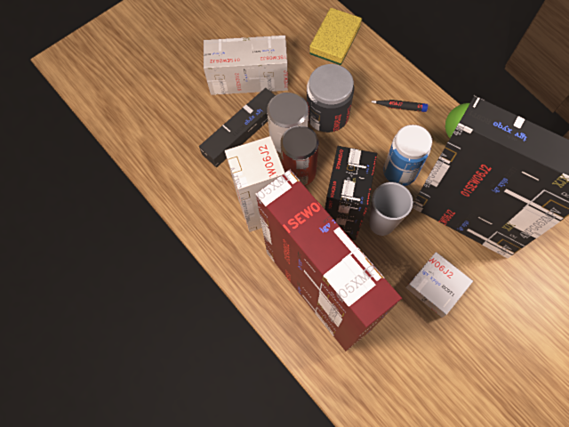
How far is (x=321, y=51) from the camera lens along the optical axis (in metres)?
1.054

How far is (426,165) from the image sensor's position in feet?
3.221

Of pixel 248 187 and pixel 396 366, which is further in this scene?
pixel 396 366

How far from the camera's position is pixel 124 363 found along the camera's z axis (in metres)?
1.746

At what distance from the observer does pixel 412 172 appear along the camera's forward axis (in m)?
0.906

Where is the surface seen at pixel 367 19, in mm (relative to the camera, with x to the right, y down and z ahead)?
(369, -863, 2254)

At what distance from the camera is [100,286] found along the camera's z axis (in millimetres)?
1844

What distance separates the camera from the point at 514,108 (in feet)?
6.808

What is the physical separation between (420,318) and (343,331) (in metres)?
0.193

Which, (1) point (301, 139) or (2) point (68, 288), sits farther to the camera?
(2) point (68, 288)

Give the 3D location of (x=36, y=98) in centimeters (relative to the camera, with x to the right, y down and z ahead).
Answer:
(-104.6, -48.6, 214.2)

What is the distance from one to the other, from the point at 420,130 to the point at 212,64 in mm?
409

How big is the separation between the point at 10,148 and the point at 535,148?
6.617 feet

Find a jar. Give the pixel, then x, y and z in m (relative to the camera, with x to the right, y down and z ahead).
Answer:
(329, 97), at (0.081, -0.208, 0.910)

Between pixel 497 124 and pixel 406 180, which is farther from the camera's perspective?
pixel 406 180

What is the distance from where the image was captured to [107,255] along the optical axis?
188.6cm

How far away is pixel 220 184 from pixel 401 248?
0.362 metres

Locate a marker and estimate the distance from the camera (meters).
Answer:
[403, 105], 1.014 meters

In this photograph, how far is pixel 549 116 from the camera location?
6.752 feet
